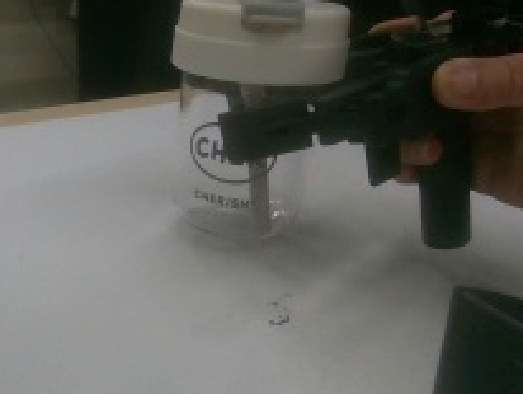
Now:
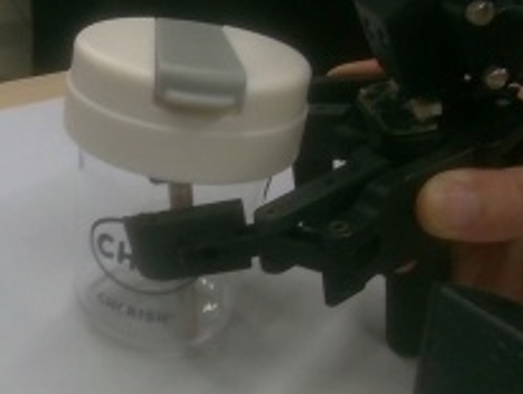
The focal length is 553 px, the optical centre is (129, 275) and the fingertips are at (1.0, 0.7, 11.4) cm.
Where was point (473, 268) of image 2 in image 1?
[488, 164]
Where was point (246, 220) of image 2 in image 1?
[309, 109]
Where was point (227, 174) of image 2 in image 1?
[292, 77]
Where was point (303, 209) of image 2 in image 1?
[349, 96]
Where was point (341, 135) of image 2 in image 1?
[378, 66]
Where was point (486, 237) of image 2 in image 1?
[484, 105]
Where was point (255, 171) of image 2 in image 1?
[312, 78]
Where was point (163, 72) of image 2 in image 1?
[247, 4]
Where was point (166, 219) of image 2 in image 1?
[251, 109]
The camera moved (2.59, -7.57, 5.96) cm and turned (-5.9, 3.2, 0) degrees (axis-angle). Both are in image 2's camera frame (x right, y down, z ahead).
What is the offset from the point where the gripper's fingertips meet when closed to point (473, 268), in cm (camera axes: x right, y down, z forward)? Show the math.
Match in image 1: (488, 164)
Lens distortion: small
Without the rotation = (488, 164) rotated by (5.9, -3.2, 0) degrees = (454, 108)
Shift in y = 108 - 268 = -160 px
Pixels from centre = 108 - 275 = -167 px
Depth = (focal length × move down - pixels from centre × move ahead) / shift = (553 × (-7.57) - (-167) × 5.96) / (-160) = (-4186.21 - (-995.32)) / (-160) = -3190.89 / (-160) = 19.9 cm
Right of the camera = (x - centre x) × depth / focal length = (473 - 129) × 19.9 / 553 = 12.4 cm
Down from the camera = (y - centre y) × depth / focal length = (268 - 275) × 19.9 / 553 = -0.3 cm
From the fingertips = (right, down, depth) - fingertips = (12.4, -0.3, 19.9) - (1.0, 0.7, 11.4) = (11.4, -1.0, 8.5) cm
Between the fingers? no
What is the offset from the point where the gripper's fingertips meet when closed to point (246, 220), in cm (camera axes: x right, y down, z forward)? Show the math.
Match in image 1: (309, 109)
Lens distortion: small
Without the rotation = (309, 109) rotated by (5.9, -3.2, 0) degrees = (281, 48)
Shift in y = 48 - 220 = -172 px
Pixels from centre = 48 - 275 = -227 px
Depth = (focal length × move down - pixels from centre × move ahead) / shift = (553 × (-7.57) - (-227) × 5.96) / (-172) = (-4186.21 - (-1352.92)) / (-172) = -2833.29 / (-172) = 16.5 cm
Right of the camera = (x - centre x) × depth / focal length = (246 - 129) × 16.5 / 553 = 3.5 cm
Down from the camera = (y - centre y) × depth / focal length = (220 - 275) × 16.5 / 553 = -1.6 cm
From the fingertips = (right, down, depth) - fingertips = (3.5, -1.6, 16.5) - (1.0, 0.7, 11.4) = (2.5, -2.3, 5.1) cm
Between the fingers? no
